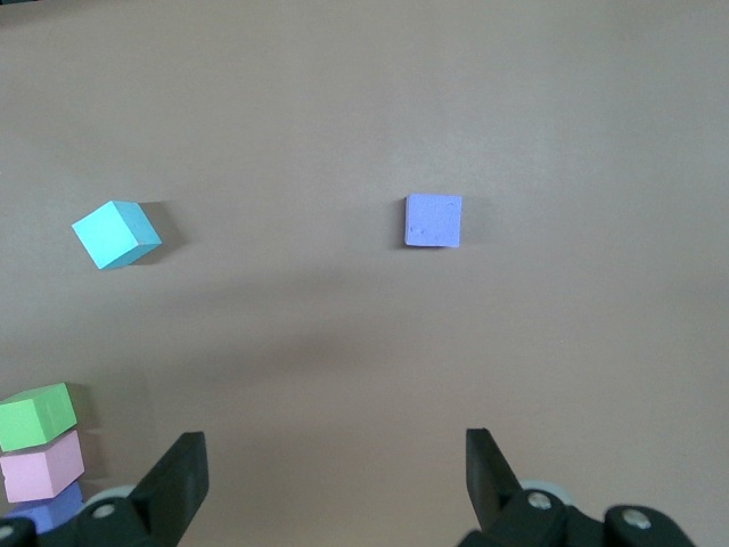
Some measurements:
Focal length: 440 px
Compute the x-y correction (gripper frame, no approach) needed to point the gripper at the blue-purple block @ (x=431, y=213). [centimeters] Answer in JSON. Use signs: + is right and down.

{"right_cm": 8.8, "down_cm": -9.0}

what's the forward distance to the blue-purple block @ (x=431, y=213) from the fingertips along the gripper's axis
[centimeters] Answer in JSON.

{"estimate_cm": 35.7}

